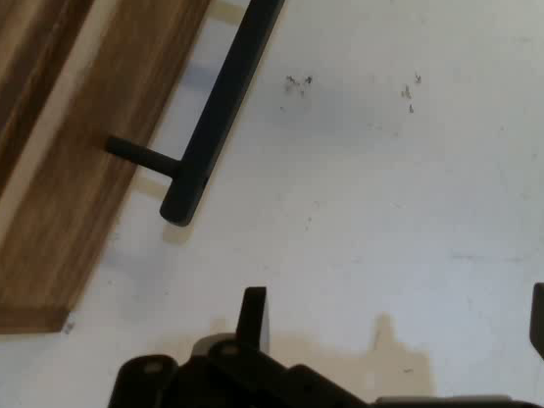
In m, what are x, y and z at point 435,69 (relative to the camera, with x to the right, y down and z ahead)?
(0.106, -0.088, 0.383)

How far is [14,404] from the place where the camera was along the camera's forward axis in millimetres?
364

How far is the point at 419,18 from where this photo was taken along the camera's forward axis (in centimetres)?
39.1

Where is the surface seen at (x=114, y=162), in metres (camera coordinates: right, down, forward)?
(-0.089, -0.023, 0.337)

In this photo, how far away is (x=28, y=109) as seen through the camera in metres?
0.256

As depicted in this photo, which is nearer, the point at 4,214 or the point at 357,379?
the point at 4,214

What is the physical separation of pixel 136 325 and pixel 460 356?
19.4 centimetres

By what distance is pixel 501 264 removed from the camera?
13.97 inches

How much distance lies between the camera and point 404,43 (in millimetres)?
388

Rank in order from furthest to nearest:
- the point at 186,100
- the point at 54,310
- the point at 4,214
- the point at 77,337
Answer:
the point at 186,100 → the point at 77,337 → the point at 54,310 → the point at 4,214

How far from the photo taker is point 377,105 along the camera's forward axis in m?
0.382

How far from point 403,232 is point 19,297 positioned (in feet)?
0.711

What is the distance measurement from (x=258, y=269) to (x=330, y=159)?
84 millimetres

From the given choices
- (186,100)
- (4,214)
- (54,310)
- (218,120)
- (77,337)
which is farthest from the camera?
(186,100)

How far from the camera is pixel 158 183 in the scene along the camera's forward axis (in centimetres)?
38.5

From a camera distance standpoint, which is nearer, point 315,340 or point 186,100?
point 315,340

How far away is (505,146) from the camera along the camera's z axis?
0.369 meters

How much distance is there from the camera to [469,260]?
357 mm

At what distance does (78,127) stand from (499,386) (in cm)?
26.9

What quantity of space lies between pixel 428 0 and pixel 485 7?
0.037m

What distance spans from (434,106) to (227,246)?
0.523 feet

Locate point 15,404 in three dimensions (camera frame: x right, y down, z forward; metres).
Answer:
(-0.154, 0.120, 0.364)

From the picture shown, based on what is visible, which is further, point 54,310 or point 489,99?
point 489,99
